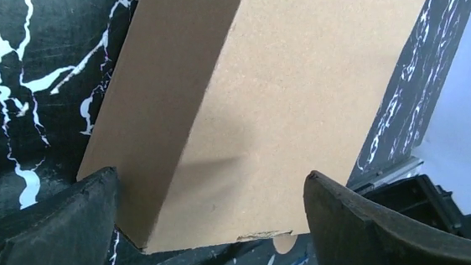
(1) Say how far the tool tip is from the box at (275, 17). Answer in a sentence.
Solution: The distance separating the box from the fingertips is 6.9 centimetres.
